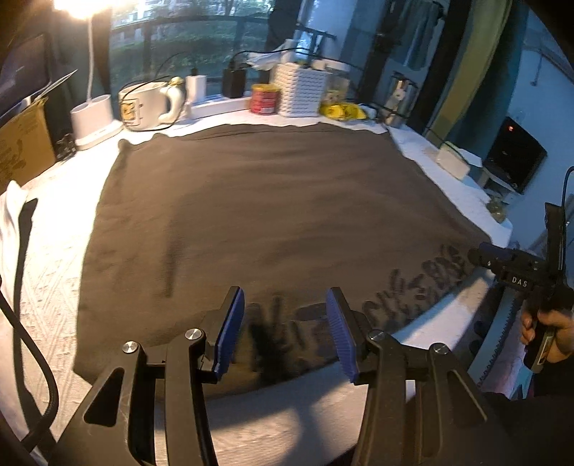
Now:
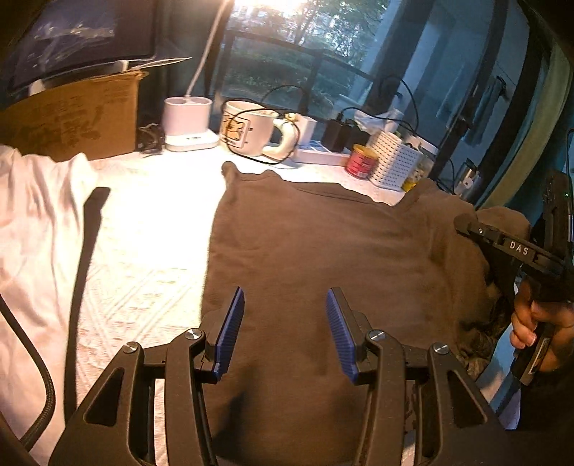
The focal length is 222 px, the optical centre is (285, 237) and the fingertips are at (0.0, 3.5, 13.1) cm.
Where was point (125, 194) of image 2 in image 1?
[48, 197]
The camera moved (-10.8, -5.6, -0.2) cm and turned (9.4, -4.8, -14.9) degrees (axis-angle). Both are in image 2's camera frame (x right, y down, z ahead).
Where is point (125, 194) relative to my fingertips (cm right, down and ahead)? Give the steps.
Same point in image 1: (48, 197)
Lens distortion: too large to triangulate
Estimated depth: about 20.4 cm
Right of the camera: about -18.5 cm
Down from the camera: about -5.0 cm
From the fingertips = (right, down, depth) - fingertips = (-18.5, -5.0, 20.4) - (0.0, 3.5, 13.1) = (-18.5, -8.5, 7.3) cm
Would the fingertips close on that exact spot? no
